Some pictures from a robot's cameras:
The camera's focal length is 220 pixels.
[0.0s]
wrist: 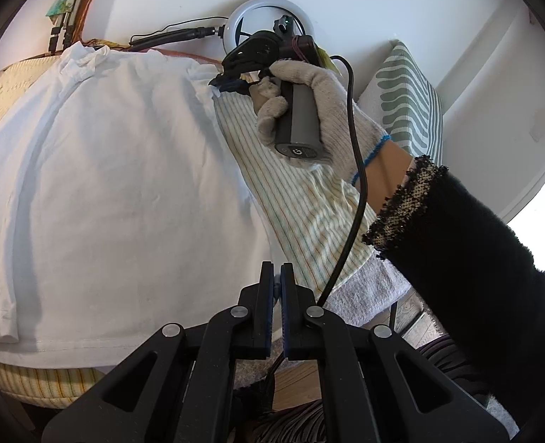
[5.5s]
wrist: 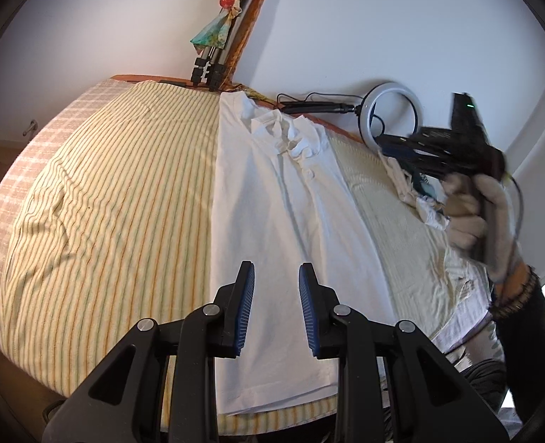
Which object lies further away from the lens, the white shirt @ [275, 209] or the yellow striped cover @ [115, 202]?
The white shirt is the more distant one.

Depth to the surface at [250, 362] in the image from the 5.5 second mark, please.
It's roughly 15.1 centimeters from the lens.

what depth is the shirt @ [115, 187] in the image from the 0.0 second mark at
I'd say 13.5 centimeters.

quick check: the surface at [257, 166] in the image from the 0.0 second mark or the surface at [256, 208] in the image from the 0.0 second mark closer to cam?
The surface at [256, 208] in the image from the 0.0 second mark is the nearer one.

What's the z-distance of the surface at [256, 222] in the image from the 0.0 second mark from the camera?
The camera is 18.9 centimeters from the surface at [256, 222] in the image from the 0.0 second mark.

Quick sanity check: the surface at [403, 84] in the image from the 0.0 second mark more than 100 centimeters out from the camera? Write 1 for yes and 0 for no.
0

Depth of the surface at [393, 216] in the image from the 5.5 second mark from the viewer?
The depth is 39.3 centimeters.

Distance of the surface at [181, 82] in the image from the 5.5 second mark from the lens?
40.5 centimeters or so.

